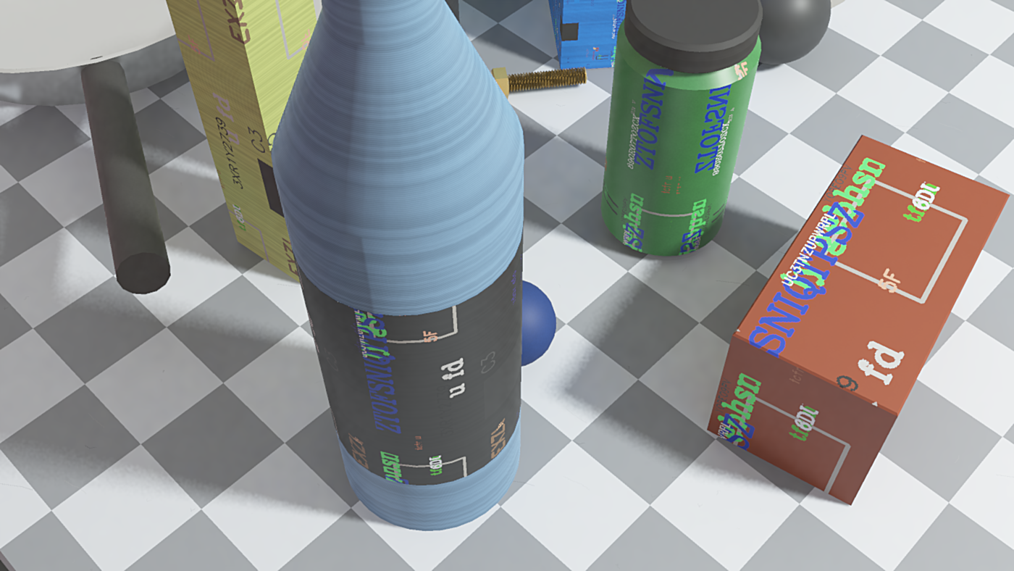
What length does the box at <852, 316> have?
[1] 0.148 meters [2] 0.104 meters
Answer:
1
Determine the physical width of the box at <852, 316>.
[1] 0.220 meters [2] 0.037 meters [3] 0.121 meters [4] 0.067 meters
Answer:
4
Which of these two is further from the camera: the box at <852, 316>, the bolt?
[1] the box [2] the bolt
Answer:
2
